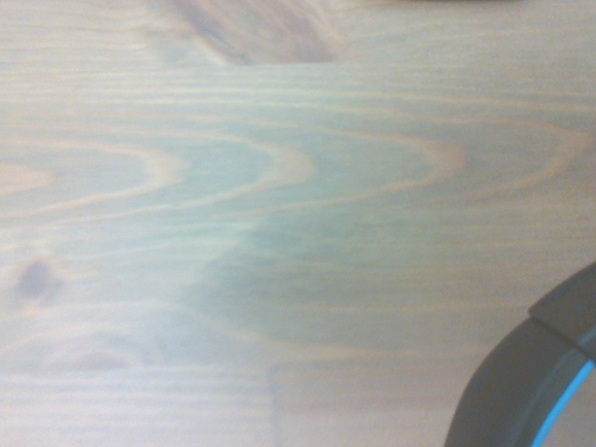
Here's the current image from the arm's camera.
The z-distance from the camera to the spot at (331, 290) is 0.193 m.
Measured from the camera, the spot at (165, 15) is 0.183 m away.
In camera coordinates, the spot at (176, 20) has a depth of 0.183 m.
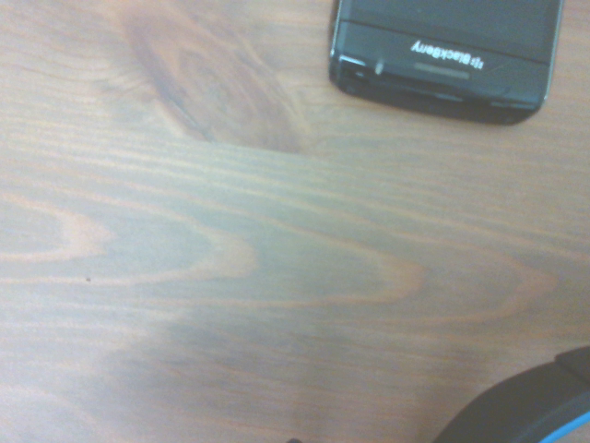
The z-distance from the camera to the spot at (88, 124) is 0.150 m.
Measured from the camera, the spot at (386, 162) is 0.156 m away.
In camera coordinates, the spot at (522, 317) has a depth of 0.158 m.
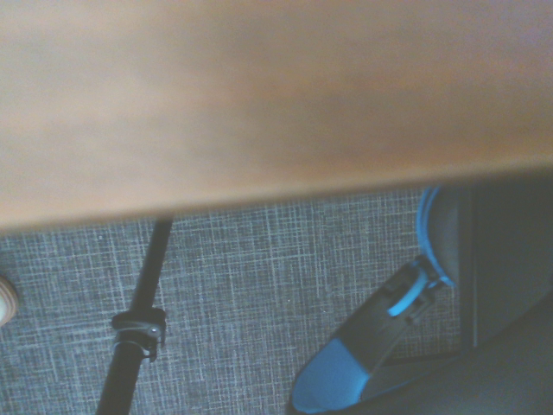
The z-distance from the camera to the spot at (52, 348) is 0.879 m.
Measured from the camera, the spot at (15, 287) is 0.849 m away.
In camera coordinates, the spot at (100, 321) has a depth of 0.873 m.
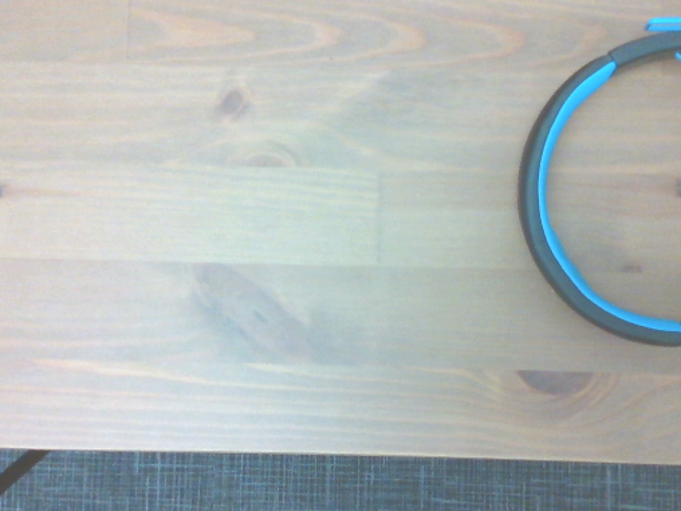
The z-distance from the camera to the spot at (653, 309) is 0.364 m.
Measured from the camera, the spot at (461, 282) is 0.369 m away.
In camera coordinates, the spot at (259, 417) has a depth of 0.370 m.
